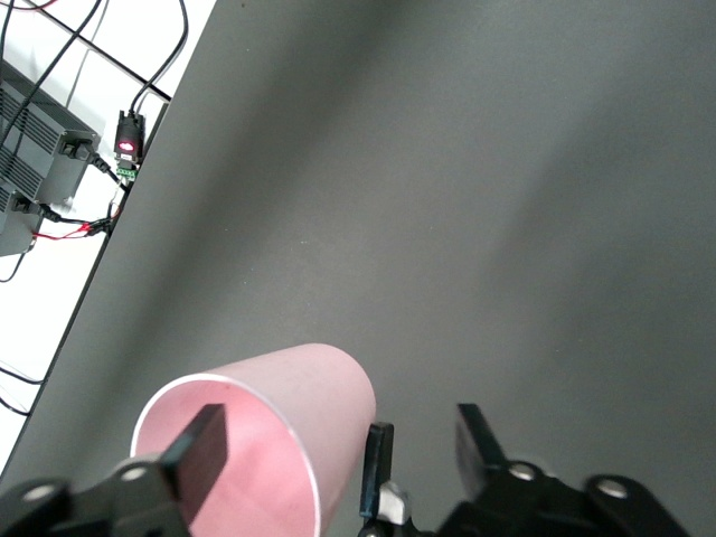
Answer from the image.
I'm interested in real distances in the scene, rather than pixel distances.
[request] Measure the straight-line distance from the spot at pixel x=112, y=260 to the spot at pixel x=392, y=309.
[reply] 403mm
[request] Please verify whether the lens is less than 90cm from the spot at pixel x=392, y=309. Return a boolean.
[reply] True
